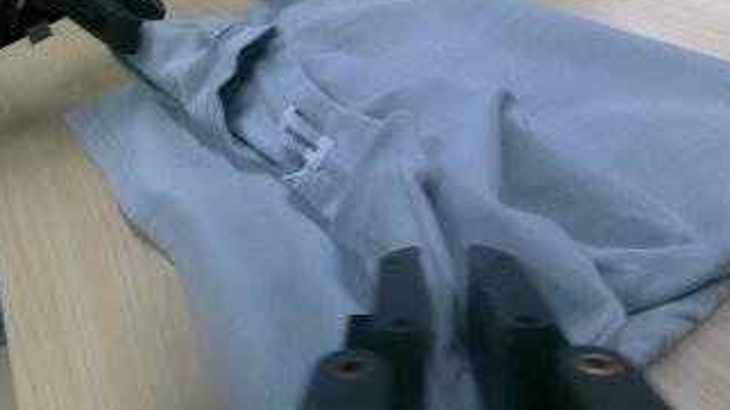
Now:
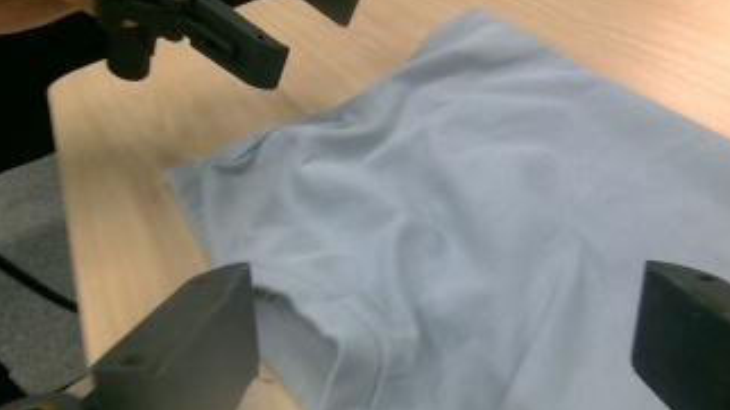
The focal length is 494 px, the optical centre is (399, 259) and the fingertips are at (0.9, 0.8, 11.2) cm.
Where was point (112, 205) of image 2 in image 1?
[23, 157]
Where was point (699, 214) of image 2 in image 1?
[509, 66]
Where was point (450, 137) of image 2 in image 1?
[303, 42]
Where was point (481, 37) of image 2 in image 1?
out of view
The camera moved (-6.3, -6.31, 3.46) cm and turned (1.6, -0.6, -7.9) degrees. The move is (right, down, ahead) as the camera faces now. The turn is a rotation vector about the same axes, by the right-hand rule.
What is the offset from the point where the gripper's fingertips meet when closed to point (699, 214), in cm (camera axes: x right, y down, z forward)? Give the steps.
In image 1: (509, 66)
Lens distortion: small
With the camera's turn undone = (509, 66) rotated by (-1.6, 0.6, 7.9) degrees = (538, 98)
Shift in x = 538 - 699 = -161 px
Pixels from centre = 538 - 399 = 139 px
Depth = (focal length * move right - pixels from centre * move ahead) / shift = (494 * (-6.3) - 139 * 3.46) / (-161) = (-3112.2 - 480.94) / (-161) = -3593.14 / (-161) = 22.3 cm
Right of the camera ~ 13.7 cm
Down from the camera ~ -2.1 cm
From the fingertips = (right, down, depth) - fingertips = (13.7, -2.1, 22.3) - (0.9, 0.8, 11.2) = (12.8, -2.9, 11.1) cm
Between the fingers? no
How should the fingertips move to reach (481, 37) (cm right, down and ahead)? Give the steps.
In image 1: out of view, so can't triangulate
Depth by eye ~ 31.0 cm
Right of the camera = (x - centre x) * depth / focal length = (481 - 399) * 31.0 / 494 = 5.1 cm
Down from the camera = (y - centre y) * depth / focal length = (37 - 259) * 31.0 / 494 = -13.9 cm
From the fingertips = (right, down, depth) - fingertips = (5.1, -13.9, 31.0) - (0.9, 0.8, 11.2) = (4.2, -14.7, 19.8) cm
Between the fingers? no
